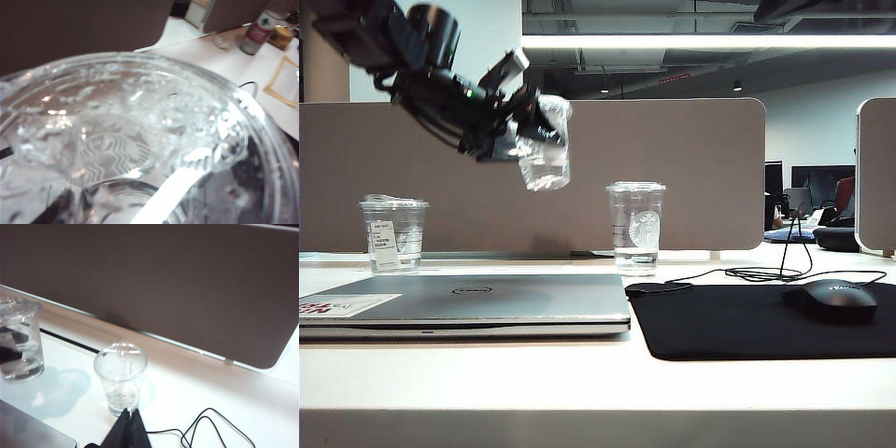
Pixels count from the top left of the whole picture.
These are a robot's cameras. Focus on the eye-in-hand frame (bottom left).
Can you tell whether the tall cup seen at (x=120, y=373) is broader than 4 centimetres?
Yes.

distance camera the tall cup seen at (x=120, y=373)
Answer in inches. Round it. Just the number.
14

